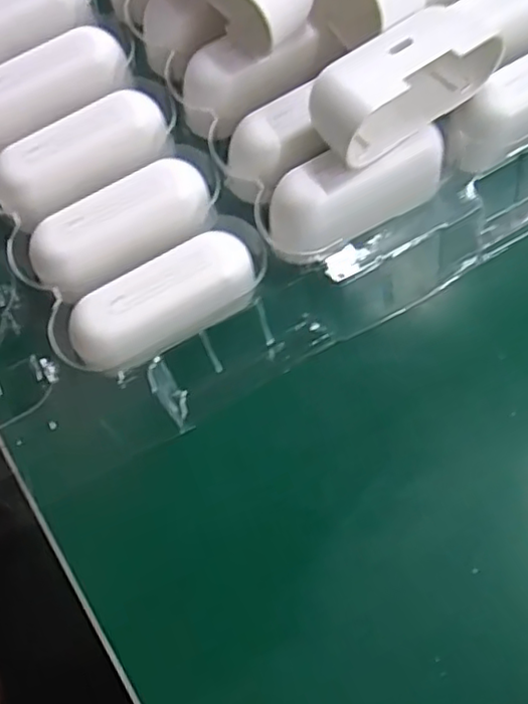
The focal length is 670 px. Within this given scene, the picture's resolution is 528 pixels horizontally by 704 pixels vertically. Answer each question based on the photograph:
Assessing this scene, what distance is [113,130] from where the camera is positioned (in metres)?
0.224

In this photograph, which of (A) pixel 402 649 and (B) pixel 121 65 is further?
(B) pixel 121 65

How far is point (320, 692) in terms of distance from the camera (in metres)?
0.203

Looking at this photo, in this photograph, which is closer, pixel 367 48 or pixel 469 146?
pixel 367 48

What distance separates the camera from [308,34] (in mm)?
235

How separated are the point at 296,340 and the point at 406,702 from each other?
118 mm

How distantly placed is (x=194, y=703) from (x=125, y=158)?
0.176 meters

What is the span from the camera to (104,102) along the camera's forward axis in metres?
0.228

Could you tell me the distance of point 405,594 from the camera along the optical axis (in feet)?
0.690

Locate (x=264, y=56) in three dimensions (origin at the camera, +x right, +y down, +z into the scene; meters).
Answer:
(0.000, -0.100, 0.228)

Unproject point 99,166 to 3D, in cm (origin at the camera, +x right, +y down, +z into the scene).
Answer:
(-5.4, -6.1, 22.0)

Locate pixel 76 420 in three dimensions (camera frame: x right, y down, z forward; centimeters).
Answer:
(-6.2, 2.3, 21.9)

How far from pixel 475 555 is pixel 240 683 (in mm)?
84

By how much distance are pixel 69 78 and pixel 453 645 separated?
0.224 meters

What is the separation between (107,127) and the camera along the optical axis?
0.224 meters

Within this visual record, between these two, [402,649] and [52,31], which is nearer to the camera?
[402,649]

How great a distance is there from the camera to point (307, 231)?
0.725ft

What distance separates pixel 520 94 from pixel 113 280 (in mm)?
150

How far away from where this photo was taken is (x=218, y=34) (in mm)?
234

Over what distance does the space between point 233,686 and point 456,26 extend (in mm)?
222

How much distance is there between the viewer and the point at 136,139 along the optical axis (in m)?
0.225
